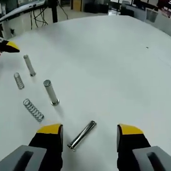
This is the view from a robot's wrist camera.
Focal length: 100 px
Which one's nearer, pixel (121, 62) or pixel (67, 94)?
pixel (67, 94)

Less than 70 mm from the camera: is that where the fallen pin at (83, 134) is? Return a boolean.
False

Need depth of pixel (110, 22) from the camera. Answer in mm. Just the number.
551

How far is pixel (48, 81) from where the picture was taken (mm)? Just the number.
145

Find which of pixel (84, 94) and pixel (131, 64) lies farther from the camera.
pixel (131, 64)

Is pixel (88, 93) out past 100 mm from the camera? Return a boolean.
True

